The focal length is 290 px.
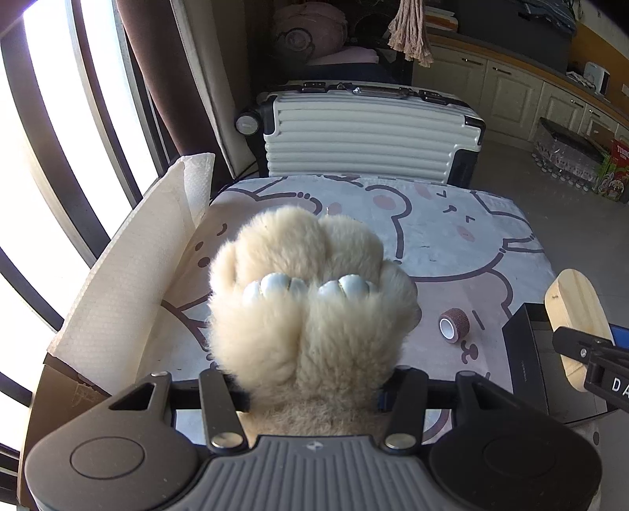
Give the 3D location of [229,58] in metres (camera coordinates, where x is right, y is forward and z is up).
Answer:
(-0.189, 0.493, 0.516)

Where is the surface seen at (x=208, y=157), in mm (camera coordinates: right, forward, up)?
(-197, 489, 245)

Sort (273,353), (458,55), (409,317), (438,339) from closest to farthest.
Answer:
(273,353)
(409,317)
(438,339)
(458,55)

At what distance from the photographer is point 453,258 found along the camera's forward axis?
0.471 metres

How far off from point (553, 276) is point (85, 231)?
85.5 cm

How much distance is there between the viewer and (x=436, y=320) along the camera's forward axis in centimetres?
40.0

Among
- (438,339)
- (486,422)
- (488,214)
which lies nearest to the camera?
(486,422)

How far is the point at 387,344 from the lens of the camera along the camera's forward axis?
100 mm

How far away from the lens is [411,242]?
1.628 feet

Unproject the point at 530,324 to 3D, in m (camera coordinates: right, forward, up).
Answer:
(0.283, 0.306, -0.048)

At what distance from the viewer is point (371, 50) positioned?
0.600 m

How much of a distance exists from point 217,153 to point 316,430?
623 millimetres

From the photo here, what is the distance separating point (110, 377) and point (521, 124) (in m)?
1.838

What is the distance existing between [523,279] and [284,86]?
2.156ft

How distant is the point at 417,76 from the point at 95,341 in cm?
147.9

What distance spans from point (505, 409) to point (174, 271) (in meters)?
0.532

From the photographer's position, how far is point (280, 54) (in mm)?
599

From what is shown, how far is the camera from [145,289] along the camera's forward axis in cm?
39.4

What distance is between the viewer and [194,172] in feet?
1.628

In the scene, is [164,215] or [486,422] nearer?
[486,422]

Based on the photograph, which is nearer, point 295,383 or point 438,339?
point 295,383

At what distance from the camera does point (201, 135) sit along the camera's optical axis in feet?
1.707

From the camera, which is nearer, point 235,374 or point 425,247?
point 235,374
